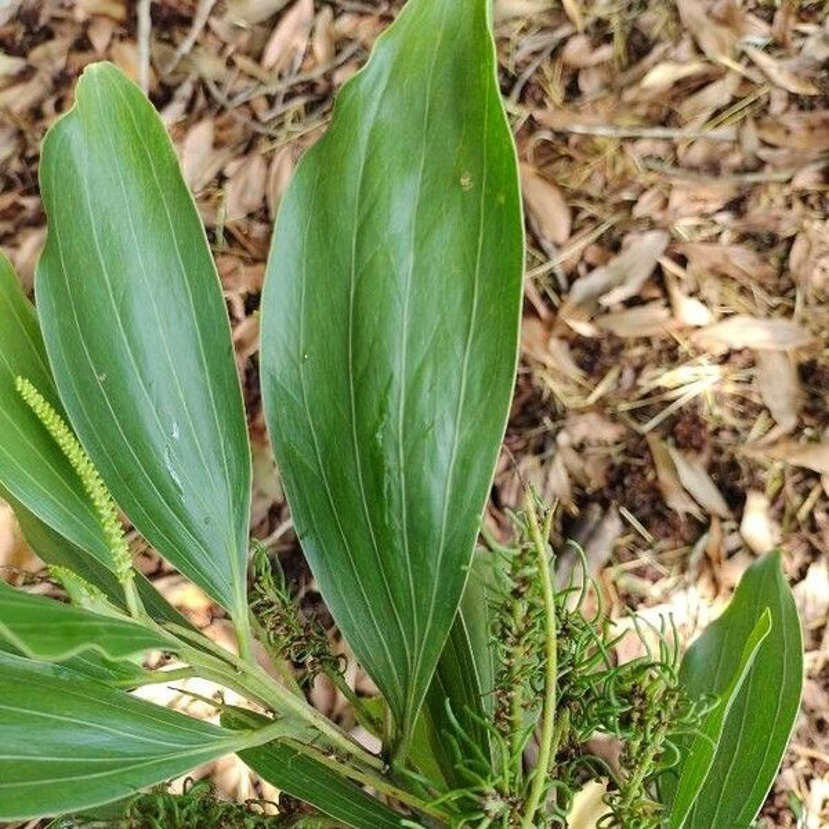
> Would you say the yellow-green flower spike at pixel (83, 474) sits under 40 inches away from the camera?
yes
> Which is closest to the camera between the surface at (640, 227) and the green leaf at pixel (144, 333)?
the green leaf at pixel (144, 333)
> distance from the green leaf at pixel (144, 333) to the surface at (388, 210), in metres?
0.09 metres
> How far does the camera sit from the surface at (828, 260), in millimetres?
738 millimetres
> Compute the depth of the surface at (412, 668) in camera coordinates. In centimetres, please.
51 centimetres
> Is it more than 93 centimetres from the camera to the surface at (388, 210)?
no
